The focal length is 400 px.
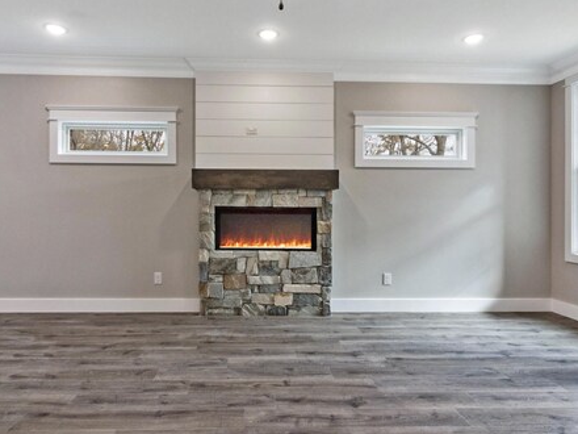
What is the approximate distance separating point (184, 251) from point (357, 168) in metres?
2.05

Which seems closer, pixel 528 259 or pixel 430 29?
pixel 430 29

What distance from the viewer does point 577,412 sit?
2.25m

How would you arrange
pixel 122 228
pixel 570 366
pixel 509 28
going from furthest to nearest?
pixel 122 228, pixel 509 28, pixel 570 366

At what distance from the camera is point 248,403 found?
88.0 inches

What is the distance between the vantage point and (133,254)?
409 cm

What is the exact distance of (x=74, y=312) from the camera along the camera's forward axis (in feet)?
13.1

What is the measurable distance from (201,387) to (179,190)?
226 cm

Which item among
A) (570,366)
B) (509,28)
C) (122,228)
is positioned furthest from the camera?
(122,228)

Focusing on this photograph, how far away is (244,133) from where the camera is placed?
13.5ft

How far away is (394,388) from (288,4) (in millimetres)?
2769

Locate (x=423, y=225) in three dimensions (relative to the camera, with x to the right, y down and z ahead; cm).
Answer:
(144, 9, 434)

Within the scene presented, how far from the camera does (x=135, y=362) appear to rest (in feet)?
9.11

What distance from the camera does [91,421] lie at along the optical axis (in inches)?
78.3

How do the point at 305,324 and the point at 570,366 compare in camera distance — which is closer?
the point at 570,366

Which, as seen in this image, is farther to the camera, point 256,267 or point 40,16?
point 256,267

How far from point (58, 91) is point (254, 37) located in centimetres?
216

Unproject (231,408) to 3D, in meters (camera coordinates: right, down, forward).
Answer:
(-0.32, 1.05, 2.17)

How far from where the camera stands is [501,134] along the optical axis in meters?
4.42

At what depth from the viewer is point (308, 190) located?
4.09 metres

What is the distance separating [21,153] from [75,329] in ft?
6.36

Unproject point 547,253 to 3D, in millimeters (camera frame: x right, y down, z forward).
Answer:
(2794, 391, 4464)

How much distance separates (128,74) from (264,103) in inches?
57.6
